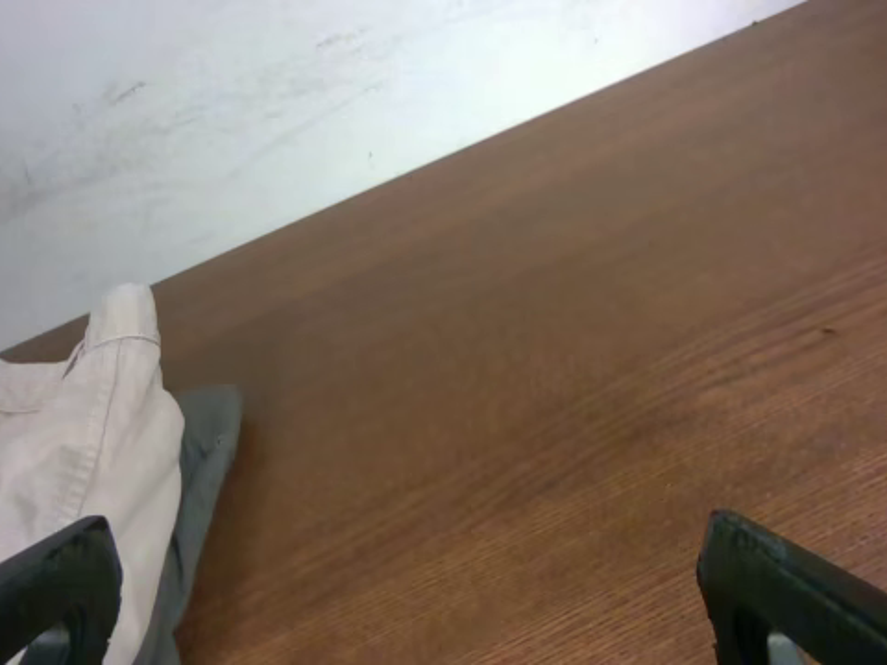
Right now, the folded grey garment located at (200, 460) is 27.9 centimetres from the gripper tips.
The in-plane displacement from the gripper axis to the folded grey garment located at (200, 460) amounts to 12.3 centimetres to the left and 14.5 centimetres down.
